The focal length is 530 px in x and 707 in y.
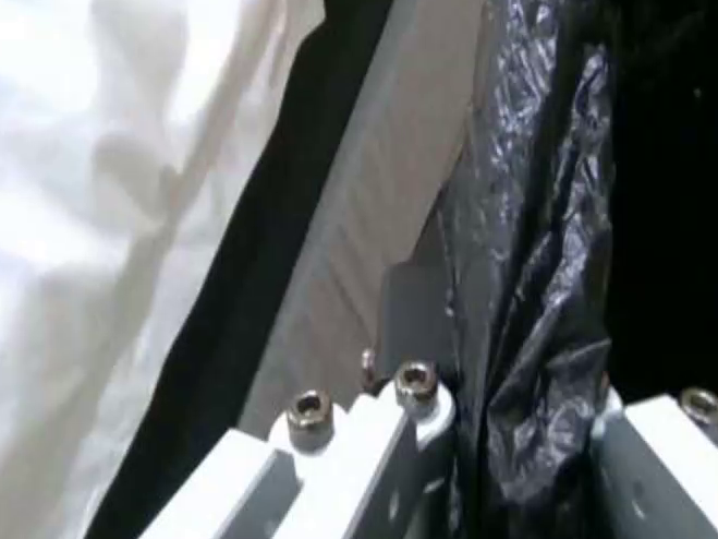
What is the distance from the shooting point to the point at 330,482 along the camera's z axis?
0.257 feet

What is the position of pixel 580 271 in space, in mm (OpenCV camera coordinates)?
(42, 0, 97)

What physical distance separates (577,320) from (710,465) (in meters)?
0.030

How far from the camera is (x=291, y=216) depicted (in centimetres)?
46.4

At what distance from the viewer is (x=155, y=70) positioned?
0.287 meters

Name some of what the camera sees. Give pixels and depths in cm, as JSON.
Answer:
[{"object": "trash bin", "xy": [538, 191], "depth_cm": 10.2}]

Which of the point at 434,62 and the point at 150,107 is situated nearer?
the point at 150,107

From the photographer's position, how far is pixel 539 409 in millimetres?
93

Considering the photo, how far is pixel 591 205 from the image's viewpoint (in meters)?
0.100

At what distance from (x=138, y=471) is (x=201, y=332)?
2.97 inches

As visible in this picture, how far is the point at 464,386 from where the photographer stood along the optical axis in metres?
0.100

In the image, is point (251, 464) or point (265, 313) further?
point (265, 313)

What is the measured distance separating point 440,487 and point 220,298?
309 millimetres

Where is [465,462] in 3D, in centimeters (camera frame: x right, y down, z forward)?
(2.0, 2.6, 9.7)

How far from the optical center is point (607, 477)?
0.088m

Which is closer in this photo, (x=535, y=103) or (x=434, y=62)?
(x=535, y=103)

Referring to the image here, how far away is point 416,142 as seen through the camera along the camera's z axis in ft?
2.110

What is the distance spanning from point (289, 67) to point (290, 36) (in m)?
0.016
